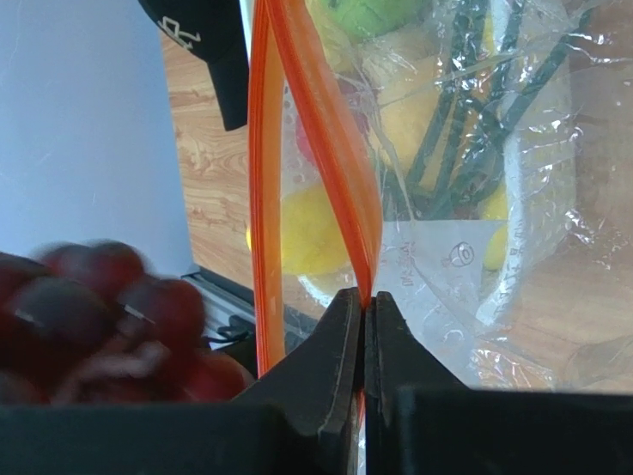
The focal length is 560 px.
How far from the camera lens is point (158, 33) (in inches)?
33.79

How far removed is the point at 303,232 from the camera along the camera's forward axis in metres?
0.368

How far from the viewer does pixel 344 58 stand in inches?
14.35

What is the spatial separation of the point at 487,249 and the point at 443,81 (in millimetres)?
111

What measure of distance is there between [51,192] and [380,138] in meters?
0.635

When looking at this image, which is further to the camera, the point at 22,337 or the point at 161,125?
the point at 161,125

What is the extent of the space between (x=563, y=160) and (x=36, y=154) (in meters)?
0.742

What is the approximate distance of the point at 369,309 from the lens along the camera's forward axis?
0.415 ft

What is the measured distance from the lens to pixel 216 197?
777 mm

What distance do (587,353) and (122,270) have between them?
284 millimetres

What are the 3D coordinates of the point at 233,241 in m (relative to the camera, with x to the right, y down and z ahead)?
(-0.110, 0.006, 0.761)

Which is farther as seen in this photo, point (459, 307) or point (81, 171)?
point (81, 171)

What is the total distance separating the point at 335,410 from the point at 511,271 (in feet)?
0.990

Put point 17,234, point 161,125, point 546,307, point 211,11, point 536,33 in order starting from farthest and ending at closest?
point 161,125
point 17,234
point 211,11
point 546,307
point 536,33

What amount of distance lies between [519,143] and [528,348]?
0.457ft

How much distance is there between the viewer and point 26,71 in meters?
0.787

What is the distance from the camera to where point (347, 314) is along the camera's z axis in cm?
12.1

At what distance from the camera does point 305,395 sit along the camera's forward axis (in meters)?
0.080

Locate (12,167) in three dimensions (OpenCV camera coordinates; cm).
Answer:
(-42.3, -9.7, 80.6)

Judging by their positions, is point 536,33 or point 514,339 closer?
point 536,33

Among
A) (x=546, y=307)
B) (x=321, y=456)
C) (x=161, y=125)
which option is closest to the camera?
(x=321, y=456)

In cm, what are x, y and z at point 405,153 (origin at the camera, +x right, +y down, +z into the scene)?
(6.0, -5.5, 36.2)

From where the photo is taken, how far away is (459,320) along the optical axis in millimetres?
368
